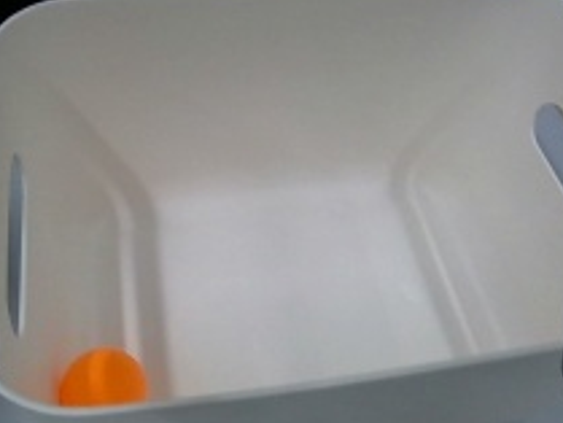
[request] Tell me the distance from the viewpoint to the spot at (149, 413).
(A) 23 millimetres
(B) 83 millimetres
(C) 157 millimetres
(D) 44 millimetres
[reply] C
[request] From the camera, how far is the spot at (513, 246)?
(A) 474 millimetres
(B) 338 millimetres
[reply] B
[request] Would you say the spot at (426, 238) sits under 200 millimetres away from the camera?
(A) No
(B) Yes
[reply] A
